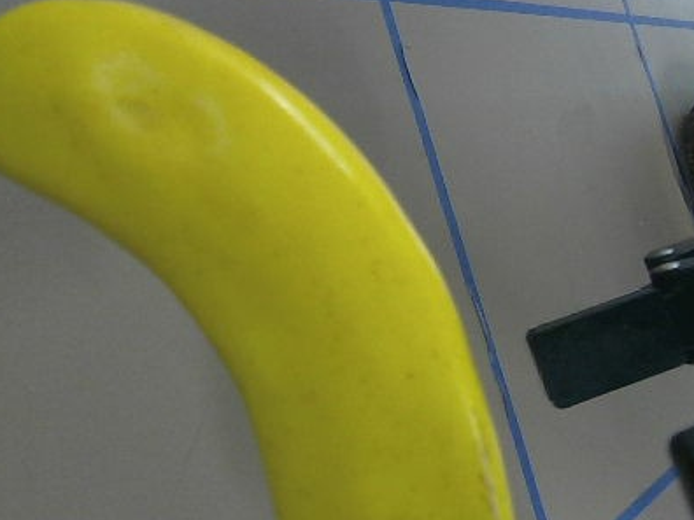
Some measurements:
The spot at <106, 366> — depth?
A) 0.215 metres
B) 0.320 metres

B

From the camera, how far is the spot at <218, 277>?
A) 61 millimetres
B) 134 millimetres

B

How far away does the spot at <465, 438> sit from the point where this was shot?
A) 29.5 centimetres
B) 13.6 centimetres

B

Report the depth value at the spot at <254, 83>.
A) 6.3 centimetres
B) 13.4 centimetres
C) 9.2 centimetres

B

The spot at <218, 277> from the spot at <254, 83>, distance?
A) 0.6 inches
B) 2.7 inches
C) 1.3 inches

C

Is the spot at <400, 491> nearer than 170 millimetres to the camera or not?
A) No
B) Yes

B

